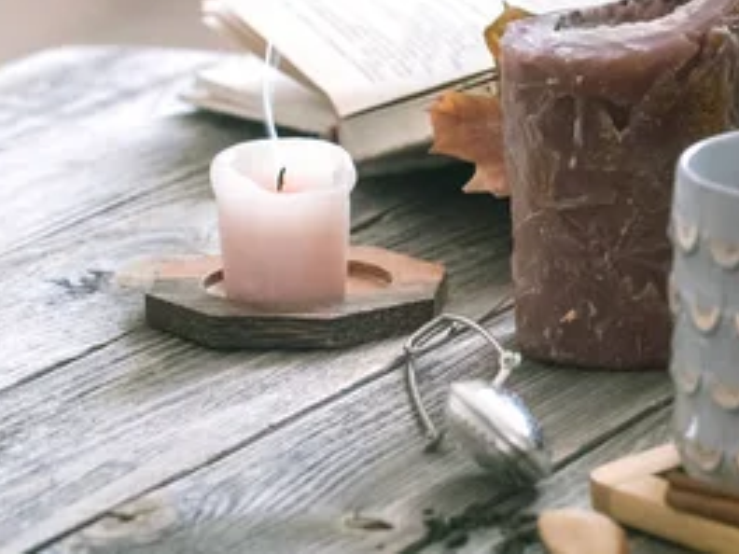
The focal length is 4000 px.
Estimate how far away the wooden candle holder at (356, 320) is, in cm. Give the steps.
Endpoints: (144, 310), (445, 291)
Real span ≈ 10.1 cm
Apparent span = √((445 - 144)² + (310 - 291)²) = 302 px
Distance from the camera = focal length · real span / apparent span = 4000 · 10.1 / 302 = 133.8 cm
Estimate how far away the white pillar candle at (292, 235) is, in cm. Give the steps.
Endpoints: (283, 137), (283, 311)
Real span ≈ 5.8 cm
Apparent span = 311 - 137 = 174 px
Distance from the camera = focal length · real span / apparent span = 4000 · 5.8 / 174 = 133.3 cm
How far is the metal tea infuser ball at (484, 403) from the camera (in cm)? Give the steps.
Endpoints: (451, 312), (505, 484)
Real span ≈ 5.4 cm
Apparent span = √((505 - 451)² + (484 - 312)²) = 180 px
Distance from the camera = focal length · real span / apparent span = 4000 · 5.4 / 180 = 120.0 cm
